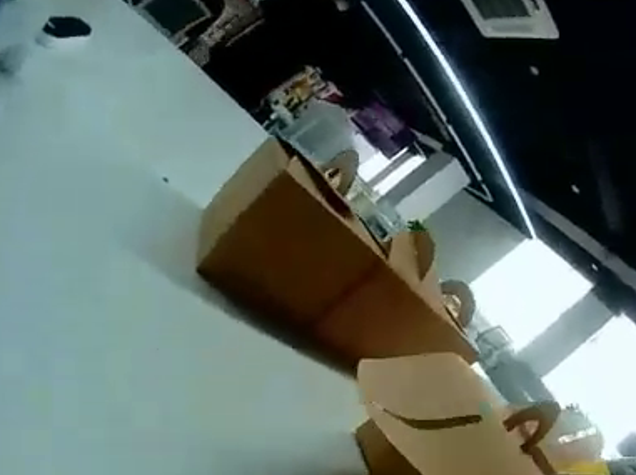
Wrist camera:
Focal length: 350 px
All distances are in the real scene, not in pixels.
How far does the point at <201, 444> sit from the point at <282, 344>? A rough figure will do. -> 4 inches.
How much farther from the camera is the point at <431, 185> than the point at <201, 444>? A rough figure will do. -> 227 inches.
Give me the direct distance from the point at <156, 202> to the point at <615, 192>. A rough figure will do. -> 143 inches.
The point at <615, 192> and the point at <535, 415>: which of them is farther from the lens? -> The point at <615, 192>.
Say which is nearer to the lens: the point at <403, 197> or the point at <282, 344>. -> The point at <282, 344>.
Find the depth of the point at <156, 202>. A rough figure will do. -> 9 inches.
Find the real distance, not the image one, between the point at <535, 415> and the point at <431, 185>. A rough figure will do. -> 239 inches.
